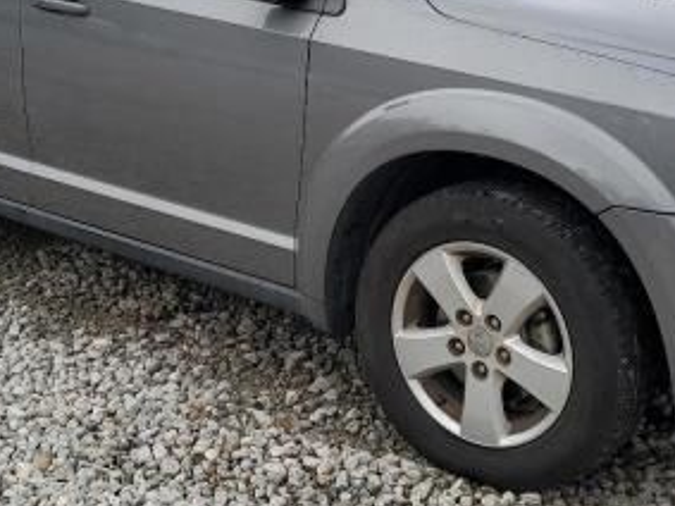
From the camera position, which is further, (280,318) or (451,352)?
(280,318)

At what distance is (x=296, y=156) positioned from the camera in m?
3.31

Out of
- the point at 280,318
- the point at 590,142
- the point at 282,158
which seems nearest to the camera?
the point at 590,142

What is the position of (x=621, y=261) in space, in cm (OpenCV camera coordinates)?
(65, 2, 289)

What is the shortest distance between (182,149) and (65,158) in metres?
0.53

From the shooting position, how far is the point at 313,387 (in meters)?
3.76

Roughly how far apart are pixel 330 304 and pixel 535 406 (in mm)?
616

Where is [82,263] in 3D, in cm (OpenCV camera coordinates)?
(-95, 4, 476)

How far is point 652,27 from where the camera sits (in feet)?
9.87

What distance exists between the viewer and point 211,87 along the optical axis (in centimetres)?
344

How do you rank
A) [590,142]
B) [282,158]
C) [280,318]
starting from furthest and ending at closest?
1. [280,318]
2. [282,158]
3. [590,142]

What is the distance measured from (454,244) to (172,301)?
63.1 inches

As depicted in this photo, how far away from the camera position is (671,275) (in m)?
2.73

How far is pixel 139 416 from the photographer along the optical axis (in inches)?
140

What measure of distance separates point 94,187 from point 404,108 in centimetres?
120

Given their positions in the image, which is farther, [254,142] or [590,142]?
[254,142]

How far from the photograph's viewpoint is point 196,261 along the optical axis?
3636 millimetres

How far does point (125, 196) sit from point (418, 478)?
1222 mm

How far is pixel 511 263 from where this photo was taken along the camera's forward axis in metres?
2.95

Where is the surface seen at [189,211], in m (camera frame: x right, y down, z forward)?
(-0.42, -0.12, 3.60)

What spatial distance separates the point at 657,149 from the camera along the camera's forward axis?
2718mm

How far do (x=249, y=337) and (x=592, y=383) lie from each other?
1501 mm
